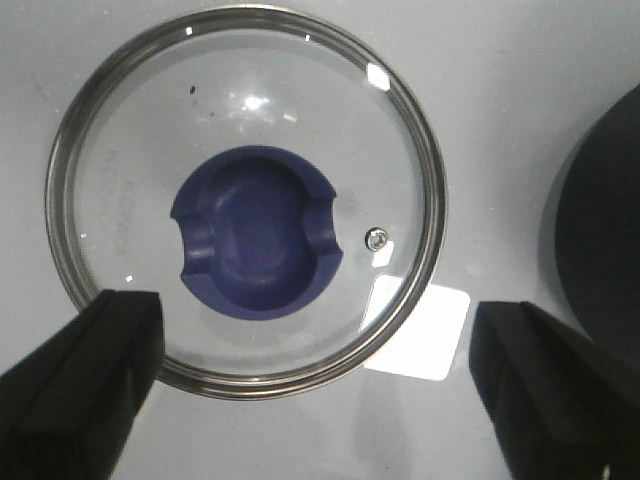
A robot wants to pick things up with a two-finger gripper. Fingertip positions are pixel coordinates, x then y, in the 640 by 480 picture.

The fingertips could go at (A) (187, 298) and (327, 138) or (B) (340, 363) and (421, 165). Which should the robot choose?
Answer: A

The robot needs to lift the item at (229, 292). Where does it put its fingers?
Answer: [[155, 221], [359, 218]]

